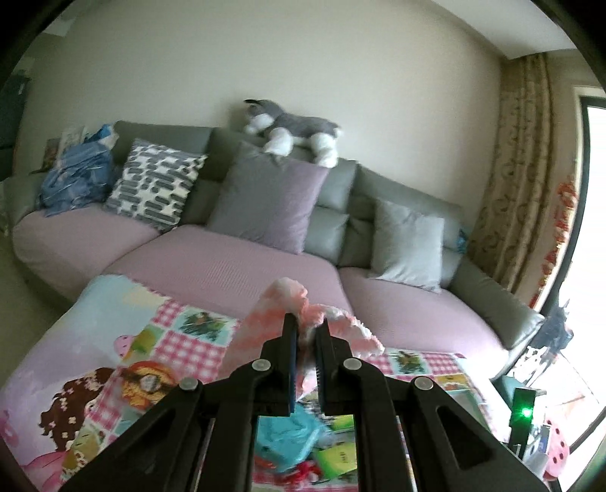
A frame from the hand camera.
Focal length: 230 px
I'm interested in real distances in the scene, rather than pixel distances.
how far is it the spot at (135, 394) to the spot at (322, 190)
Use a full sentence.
The estimated distance from the spot at (322, 190) to the spot at (135, 394) is 108.4 centimeters.

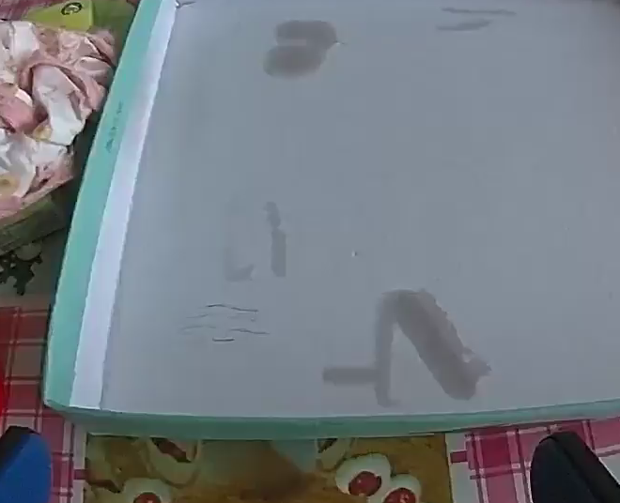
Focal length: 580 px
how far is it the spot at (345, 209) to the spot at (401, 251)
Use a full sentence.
The estimated distance from the spot at (401, 251) to the spot at (345, 209) is 2.6 centimeters.

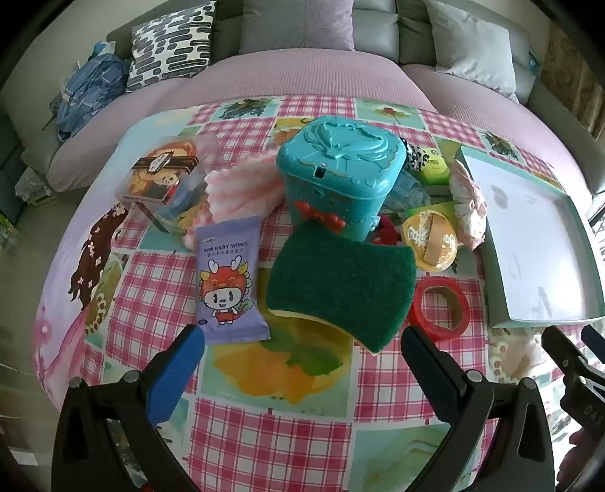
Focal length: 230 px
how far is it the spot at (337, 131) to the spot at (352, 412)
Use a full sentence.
The estimated distance from the spot at (352, 412) to the spot at (337, 131) is 20.2 centimeters.

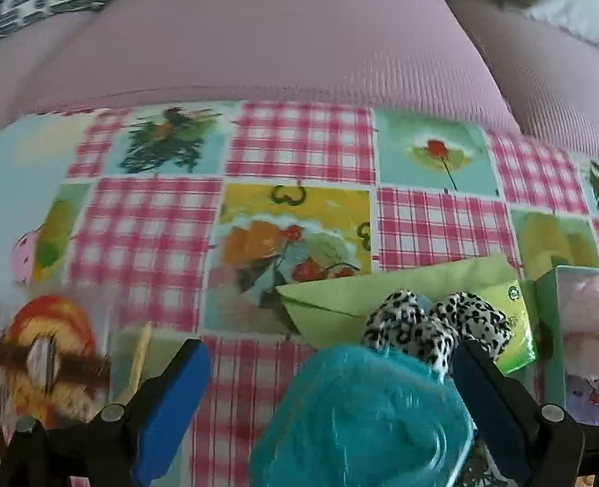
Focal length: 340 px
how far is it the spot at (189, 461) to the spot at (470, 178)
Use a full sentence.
The estimated distance from the spot at (470, 178) to the spot at (189, 461) is 31.2 centimeters.

